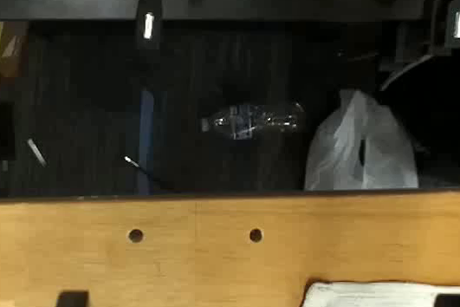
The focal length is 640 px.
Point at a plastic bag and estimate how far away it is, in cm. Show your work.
Pixel: (365, 128)
Endpoints: (314, 140), (410, 140)
Size in pixels = 410 - 314 = 96 px
Real size ≈ 19.4 cm
Depth = focal length * real size / size in pixels = 640 * 19.4 / 96 = 129.3 cm
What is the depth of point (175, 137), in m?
1.41
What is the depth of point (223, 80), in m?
1.38
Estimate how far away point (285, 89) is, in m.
1.39
